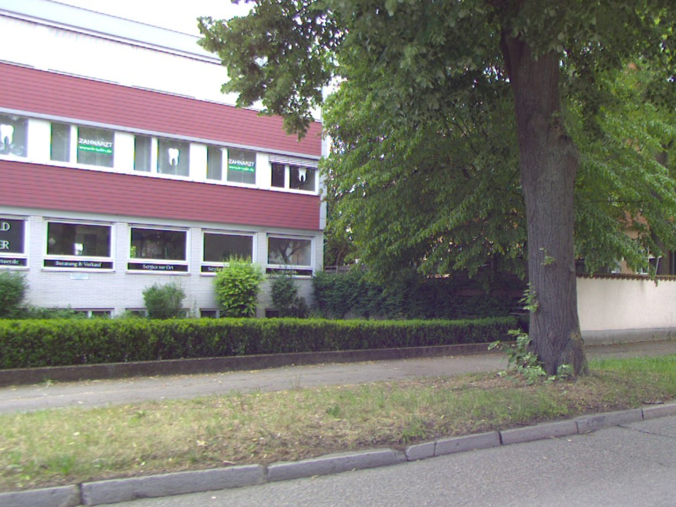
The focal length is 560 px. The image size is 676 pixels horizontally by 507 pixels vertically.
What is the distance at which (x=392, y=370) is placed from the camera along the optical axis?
828 cm

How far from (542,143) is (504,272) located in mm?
7287

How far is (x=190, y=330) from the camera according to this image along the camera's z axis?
9669mm

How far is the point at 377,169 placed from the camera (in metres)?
13.6

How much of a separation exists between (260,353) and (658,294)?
12061mm

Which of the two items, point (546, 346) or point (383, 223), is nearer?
point (546, 346)

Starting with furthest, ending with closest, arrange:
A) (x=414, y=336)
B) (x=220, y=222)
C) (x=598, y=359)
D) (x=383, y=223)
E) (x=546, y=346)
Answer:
(x=220, y=222) → (x=383, y=223) → (x=414, y=336) → (x=598, y=359) → (x=546, y=346)

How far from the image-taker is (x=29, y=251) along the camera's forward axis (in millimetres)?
18887

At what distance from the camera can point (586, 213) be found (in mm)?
12301

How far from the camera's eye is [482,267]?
14053 millimetres

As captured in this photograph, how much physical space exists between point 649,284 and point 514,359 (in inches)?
390

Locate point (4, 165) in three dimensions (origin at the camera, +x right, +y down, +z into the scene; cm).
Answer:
(-1072, -271, 1844)

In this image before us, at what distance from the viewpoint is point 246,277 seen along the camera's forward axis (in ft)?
69.2

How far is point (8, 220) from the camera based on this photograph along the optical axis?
18.7 meters

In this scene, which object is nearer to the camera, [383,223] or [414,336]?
[414,336]

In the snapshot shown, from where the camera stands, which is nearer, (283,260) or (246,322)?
(246,322)

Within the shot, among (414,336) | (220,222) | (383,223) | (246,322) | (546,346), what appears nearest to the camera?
(546,346)

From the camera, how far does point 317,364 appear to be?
351 inches

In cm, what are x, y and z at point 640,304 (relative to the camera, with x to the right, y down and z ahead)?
(836, 133, 1529)

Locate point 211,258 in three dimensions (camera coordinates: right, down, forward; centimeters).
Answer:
(-492, 20, 2202)

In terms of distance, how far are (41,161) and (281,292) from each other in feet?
30.7

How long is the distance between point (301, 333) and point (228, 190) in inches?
499

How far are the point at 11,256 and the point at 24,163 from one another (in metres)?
2.96
